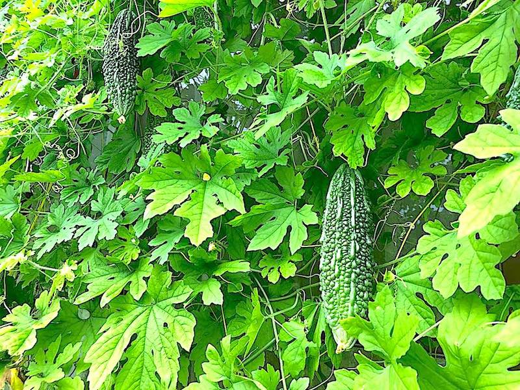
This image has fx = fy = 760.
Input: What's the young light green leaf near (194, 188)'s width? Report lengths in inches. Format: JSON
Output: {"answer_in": 5.3}
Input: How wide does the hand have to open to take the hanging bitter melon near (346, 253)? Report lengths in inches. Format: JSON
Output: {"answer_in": 2.6}
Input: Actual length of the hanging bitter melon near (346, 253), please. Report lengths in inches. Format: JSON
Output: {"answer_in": 9.4}
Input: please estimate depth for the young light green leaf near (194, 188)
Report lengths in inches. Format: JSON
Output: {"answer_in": 42.2}
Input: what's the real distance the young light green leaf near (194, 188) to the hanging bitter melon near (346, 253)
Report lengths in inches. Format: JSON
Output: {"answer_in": 9.5}
